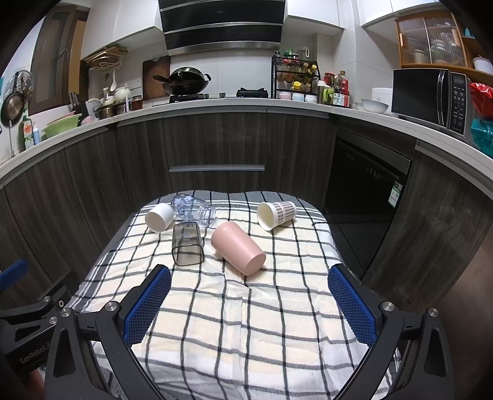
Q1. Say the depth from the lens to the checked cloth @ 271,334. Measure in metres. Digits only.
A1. 0.258

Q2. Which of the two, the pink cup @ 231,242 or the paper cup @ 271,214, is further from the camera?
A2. paper cup

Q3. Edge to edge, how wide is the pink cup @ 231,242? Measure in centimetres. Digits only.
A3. 6.6

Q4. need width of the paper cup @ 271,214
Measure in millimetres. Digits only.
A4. 60

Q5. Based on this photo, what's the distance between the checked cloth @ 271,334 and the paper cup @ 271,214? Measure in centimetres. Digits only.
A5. 28.7

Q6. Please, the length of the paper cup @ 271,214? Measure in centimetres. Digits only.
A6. 10.5

